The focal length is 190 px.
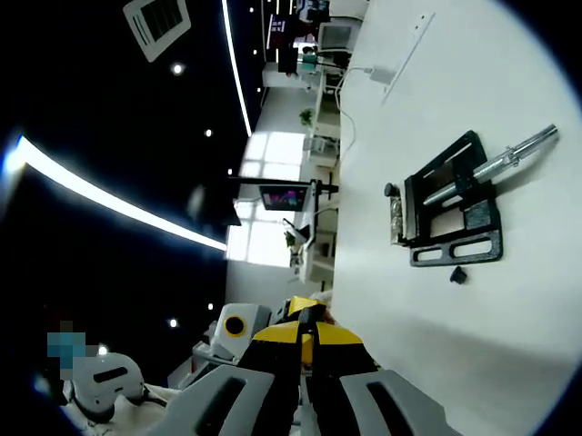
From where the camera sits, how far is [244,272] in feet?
13.934

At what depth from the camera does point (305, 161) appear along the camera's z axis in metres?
4.489

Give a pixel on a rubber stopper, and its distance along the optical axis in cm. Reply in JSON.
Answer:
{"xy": [458, 274], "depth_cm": 14.3}

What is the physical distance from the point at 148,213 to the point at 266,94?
16.438 feet

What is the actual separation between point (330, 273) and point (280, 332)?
3.161 m

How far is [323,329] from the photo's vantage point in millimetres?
97

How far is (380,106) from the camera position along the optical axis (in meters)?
0.385

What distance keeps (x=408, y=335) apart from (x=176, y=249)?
130.60 inches

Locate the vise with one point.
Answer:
[474,219]

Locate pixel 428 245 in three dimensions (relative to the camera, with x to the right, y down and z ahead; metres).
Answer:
(0.161, 0.019, 0.205)

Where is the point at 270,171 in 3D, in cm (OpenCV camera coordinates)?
(-73.9, -143.7, 443.7)

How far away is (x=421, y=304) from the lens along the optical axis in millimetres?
207

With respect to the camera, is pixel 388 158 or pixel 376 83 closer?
pixel 388 158

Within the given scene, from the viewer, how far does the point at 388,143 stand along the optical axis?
35.4cm

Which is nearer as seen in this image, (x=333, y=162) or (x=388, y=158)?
(x=388, y=158)

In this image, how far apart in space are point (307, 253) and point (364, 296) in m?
1.780

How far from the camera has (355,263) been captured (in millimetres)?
514

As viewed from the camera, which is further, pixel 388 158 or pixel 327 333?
pixel 388 158

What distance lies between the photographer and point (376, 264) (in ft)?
1.245
